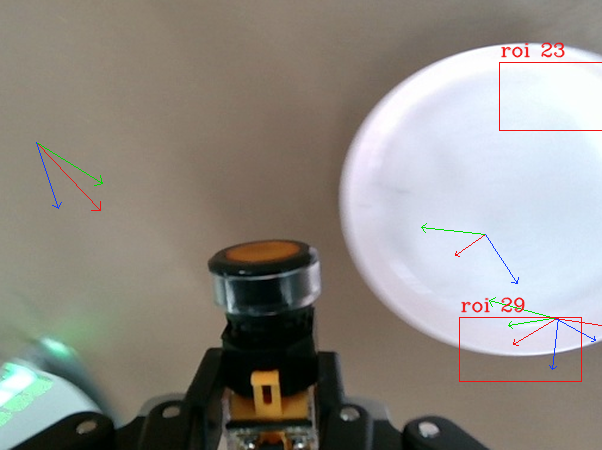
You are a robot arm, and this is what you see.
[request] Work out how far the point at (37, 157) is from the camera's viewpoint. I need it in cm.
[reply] Around 42.5 centimetres.
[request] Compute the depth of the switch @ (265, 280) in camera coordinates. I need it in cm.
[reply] Around 13.7 centimetres.
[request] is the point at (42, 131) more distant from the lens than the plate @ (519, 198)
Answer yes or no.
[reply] Yes.
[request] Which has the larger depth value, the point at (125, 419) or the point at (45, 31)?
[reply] The point at (125, 419).
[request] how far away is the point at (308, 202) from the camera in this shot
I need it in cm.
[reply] Around 32.5 centimetres.
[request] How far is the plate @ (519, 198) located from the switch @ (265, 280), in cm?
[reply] Around 18.6 centimetres.
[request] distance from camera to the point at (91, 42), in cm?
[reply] Around 35.4 centimetres.
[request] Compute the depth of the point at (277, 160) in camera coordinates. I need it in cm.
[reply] Around 32.3 centimetres.
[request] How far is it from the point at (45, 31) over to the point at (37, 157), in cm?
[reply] Around 11.6 centimetres.
